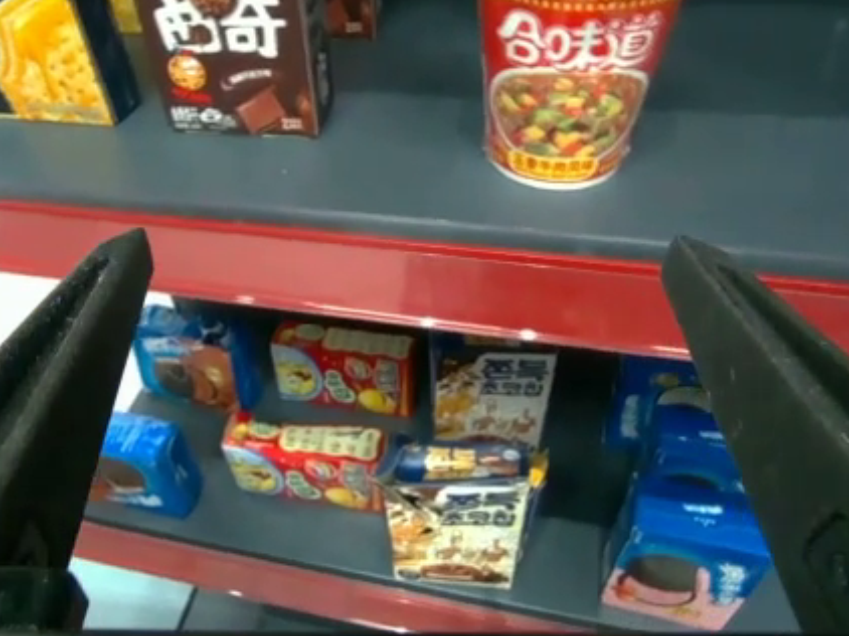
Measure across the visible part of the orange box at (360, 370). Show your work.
Actual span ≈ 14.8 cm
Edges: (272, 360), (412, 376)
Span in pixels = √((412 - 272)² + (376 - 360)²) = 141 px
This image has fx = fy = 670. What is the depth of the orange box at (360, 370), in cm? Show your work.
Depth = focal length × actual span / span in pixels = 670 × 14.8 / 141 = 70.3 cm
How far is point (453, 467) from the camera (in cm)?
50.8
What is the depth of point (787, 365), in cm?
9.2
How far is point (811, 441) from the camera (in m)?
0.084
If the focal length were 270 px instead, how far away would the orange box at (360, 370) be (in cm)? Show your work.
Depth = focal length × actual span / span in pixels = 270 × 14.8 / 141 = 28.3 cm
